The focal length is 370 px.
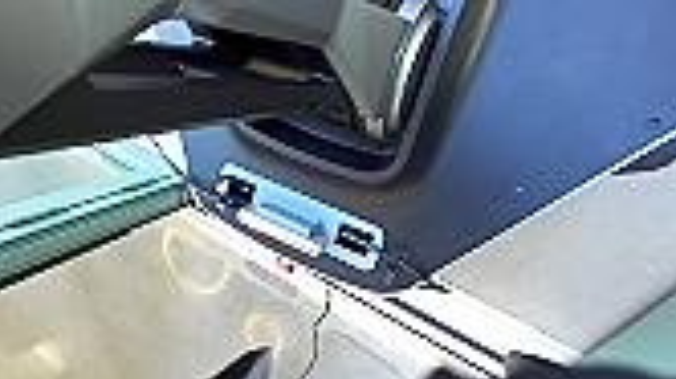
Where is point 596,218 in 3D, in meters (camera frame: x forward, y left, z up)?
(0.542, -0.380, -0.042)

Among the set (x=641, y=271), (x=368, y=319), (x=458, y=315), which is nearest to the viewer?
(x=641, y=271)

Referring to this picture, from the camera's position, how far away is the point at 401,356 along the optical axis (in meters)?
0.79

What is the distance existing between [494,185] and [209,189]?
34.5 cm

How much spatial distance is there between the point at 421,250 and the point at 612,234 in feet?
1.16

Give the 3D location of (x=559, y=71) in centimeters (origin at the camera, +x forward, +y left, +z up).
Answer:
(31.4, -18.9, 10.1)

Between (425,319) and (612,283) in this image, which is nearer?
(612,283)

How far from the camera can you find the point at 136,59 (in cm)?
18.9

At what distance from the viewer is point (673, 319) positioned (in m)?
0.52

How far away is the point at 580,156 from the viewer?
31.8 centimetres

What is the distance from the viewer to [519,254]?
0.59 metres

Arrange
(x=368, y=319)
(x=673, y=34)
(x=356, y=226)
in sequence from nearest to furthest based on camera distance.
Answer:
1. (x=673, y=34)
2. (x=356, y=226)
3. (x=368, y=319)

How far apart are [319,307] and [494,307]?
39.5 centimetres

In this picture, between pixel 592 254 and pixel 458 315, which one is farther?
pixel 458 315

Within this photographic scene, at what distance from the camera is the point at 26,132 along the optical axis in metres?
0.10

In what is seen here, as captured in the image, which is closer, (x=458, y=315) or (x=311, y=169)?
(x=311, y=169)

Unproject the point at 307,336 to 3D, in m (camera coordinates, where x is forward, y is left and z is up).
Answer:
(0.868, 0.073, -0.347)

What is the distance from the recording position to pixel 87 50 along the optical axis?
0.320 feet

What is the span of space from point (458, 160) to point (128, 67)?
277 millimetres

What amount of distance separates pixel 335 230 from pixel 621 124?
0.28 m

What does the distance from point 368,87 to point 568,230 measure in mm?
458

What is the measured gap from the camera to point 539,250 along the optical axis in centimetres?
58.2

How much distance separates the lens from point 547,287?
1.942 feet
